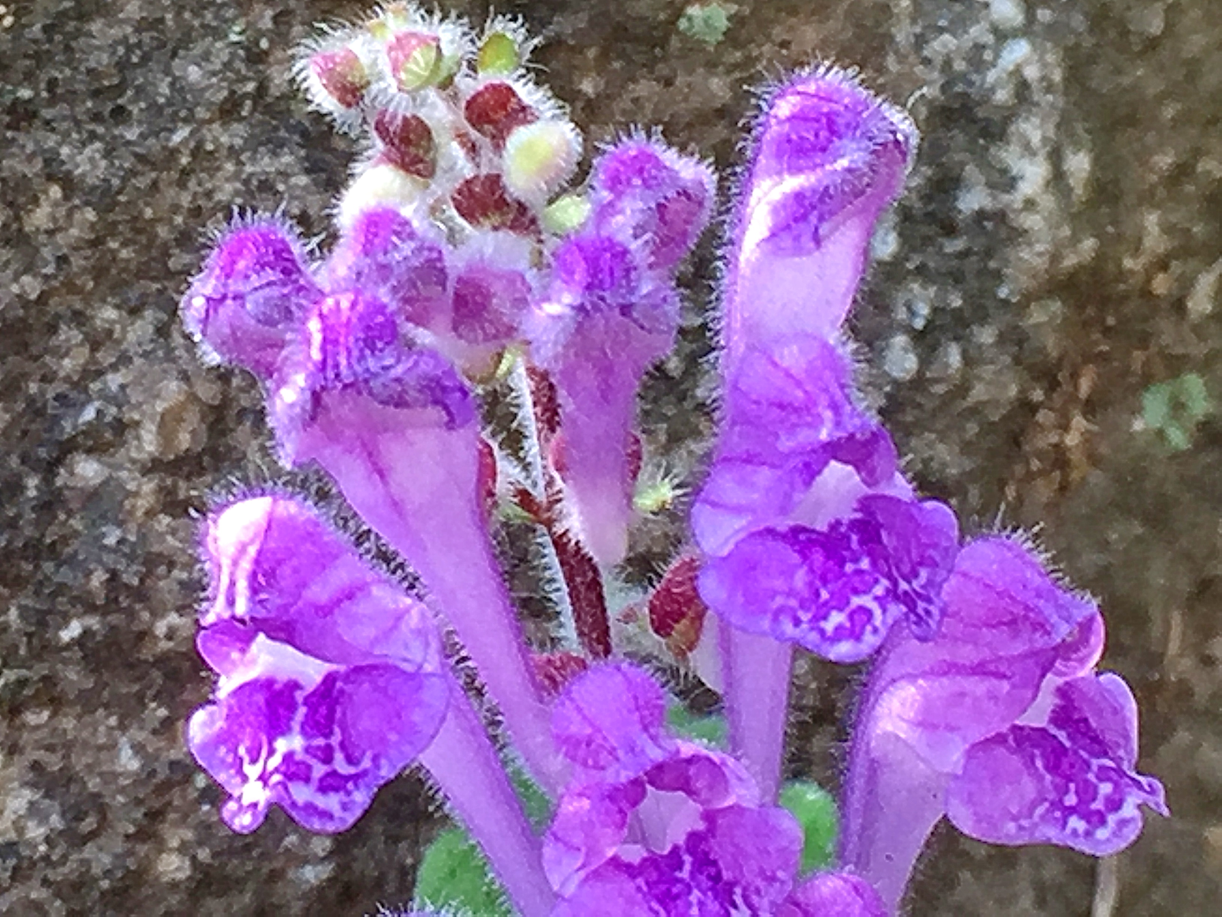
From where the camera is, is the reddish brown bud near (678, 607) the more distant one compared to point (144, 745)? (yes/no)
Answer: No.
From where the camera is, is point (295, 142) the more distant one compared to the purple flower petal near (309, 669)? (yes/no)
Answer: Yes.
From where the camera is, is point (1208, 522) the more distant one compared to the green leaf near (813, 822)? (yes/no)
Answer: Yes.
